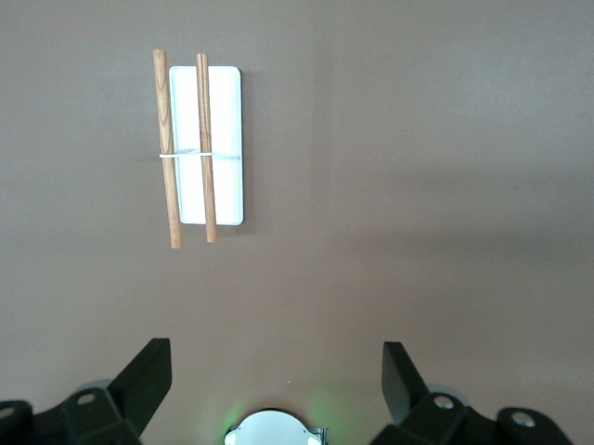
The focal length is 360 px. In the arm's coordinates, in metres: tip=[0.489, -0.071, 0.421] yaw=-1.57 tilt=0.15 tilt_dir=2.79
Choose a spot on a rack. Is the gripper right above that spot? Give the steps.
Rack: at (220, 140)
Going straight down, the gripper lands at: (307, 205)
Offset right in the image ≈ -0.132 m
Offset up in the image ≈ 0.104 m
Image right, in the arm's axes = (cos(yaw), sin(yaw)) = (cos(-1.57), sin(-1.57)) = (0.001, -1.000)
Image up, in the arm's axes = (-sin(yaw), cos(yaw)) = (1.000, 0.001)
Move = offset right · image right + offset up · image up = -0.132 · (0.001, -1.000) + 0.104 · (1.000, 0.001) = (0.104, 0.132) m
New position = tip + move = (0.489, -0.071) + (0.104, 0.132) = (0.593, 0.061) m
Length of the move = √(0.104² + 0.132²) = 0.168 m
Lined up (within 0.02 m)? 0.168 ≥ 0.02, so no
